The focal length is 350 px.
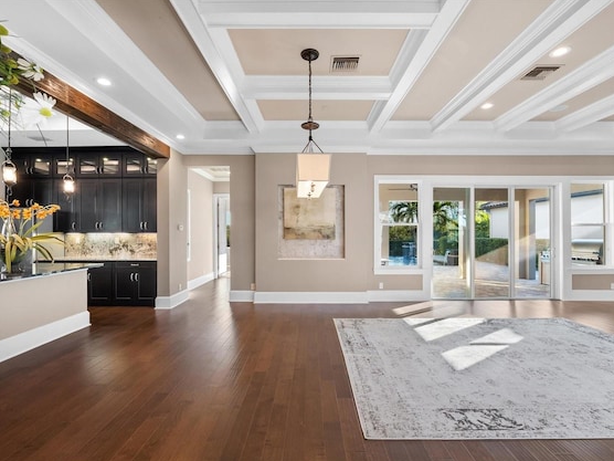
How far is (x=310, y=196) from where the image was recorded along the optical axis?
14.9 feet

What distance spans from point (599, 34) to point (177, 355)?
5.30 m

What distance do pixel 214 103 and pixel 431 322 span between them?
4.51 meters

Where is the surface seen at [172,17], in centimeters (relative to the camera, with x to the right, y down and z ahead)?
(-114, -181, 303)

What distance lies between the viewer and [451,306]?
615 cm

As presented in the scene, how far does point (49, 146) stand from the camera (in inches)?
253

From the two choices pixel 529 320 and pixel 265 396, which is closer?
pixel 265 396

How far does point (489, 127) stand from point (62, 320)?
282 inches

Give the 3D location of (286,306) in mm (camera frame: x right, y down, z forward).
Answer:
(-355, 1350, 6229)

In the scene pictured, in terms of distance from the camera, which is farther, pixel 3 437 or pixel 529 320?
pixel 529 320

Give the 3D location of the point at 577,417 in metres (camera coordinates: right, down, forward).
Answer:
(1.93, 1.34, 2.44)

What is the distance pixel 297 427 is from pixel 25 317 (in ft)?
11.8

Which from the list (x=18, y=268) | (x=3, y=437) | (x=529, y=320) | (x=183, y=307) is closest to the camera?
(x=3, y=437)

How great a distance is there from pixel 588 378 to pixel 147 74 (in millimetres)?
5356

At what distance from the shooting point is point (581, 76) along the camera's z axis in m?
4.03

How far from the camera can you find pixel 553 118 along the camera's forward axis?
19.0ft

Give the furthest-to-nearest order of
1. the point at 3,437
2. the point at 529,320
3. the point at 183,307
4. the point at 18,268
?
1. the point at 183,307
2. the point at 529,320
3. the point at 18,268
4. the point at 3,437

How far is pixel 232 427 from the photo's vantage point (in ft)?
7.96

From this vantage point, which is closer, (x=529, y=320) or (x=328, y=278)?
(x=529, y=320)

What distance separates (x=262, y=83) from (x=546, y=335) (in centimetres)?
483

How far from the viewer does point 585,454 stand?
205cm

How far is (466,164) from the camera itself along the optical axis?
6753mm

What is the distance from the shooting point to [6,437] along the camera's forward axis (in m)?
2.36
